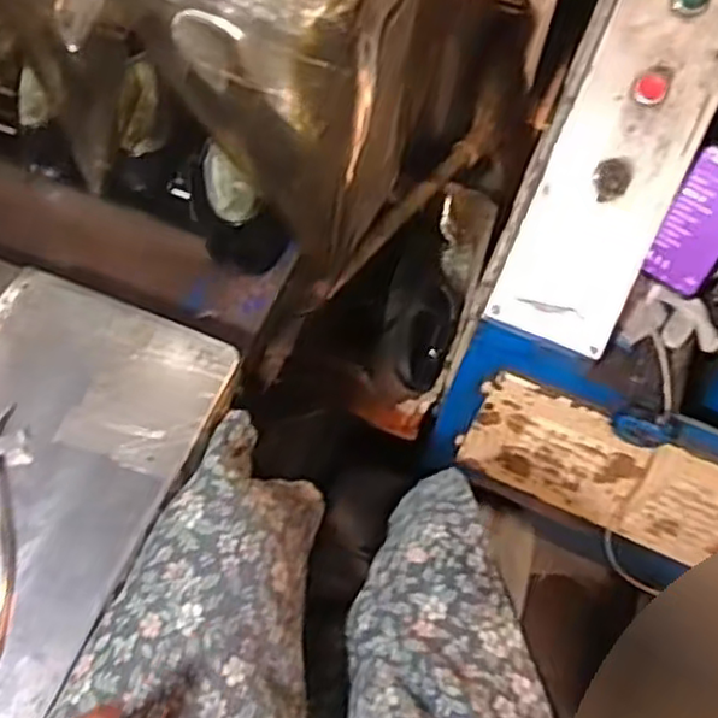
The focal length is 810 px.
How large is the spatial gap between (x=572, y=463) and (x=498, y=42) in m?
0.845

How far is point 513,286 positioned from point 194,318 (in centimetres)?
33.3

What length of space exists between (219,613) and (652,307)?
1.962ft

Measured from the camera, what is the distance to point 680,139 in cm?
80.3

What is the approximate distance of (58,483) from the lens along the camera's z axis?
2.078 ft

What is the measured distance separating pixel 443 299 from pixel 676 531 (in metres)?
0.419

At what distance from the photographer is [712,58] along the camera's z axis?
781 millimetres

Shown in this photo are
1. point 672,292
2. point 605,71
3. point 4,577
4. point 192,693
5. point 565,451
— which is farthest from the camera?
point 565,451

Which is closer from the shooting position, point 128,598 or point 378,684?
point 128,598

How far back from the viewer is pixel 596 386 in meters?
0.900

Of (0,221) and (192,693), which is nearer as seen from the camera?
(192,693)

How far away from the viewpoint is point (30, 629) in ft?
1.908

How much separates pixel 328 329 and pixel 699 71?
0.555 meters

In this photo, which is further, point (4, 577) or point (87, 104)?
point (87, 104)

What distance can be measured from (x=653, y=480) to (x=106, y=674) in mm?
689

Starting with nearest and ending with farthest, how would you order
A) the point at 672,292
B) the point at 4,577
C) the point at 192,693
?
1. the point at 192,693
2. the point at 4,577
3. the point at 672,292

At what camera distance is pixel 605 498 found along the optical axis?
108.2 cm

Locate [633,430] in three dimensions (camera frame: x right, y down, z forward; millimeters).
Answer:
(278, 72, 847)

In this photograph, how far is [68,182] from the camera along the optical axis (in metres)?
0.855

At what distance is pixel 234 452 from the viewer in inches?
25.99

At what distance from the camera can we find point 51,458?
64.2 cm

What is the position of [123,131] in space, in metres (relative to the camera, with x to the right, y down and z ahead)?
(-0.237, -0.229, 0.795)

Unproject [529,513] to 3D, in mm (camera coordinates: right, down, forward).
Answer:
(248, 225, 1212)
